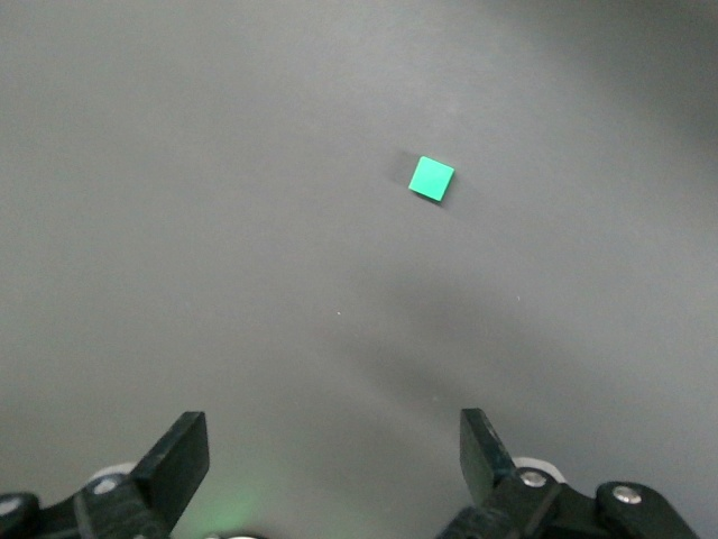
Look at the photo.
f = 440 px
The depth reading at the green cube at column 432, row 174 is 0.45 m.
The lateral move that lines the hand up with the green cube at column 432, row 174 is 0.08 m to the right.
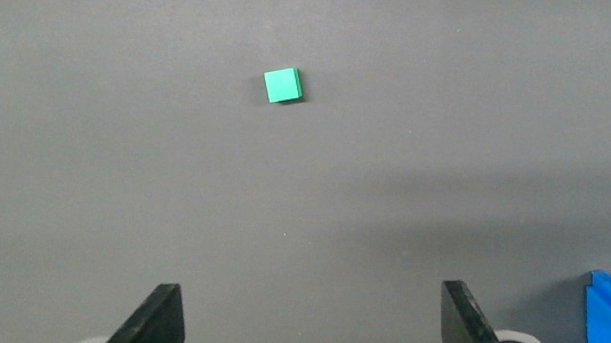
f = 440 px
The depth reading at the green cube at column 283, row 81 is 0.53 m.
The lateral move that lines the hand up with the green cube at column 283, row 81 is 0.06 m to the left.
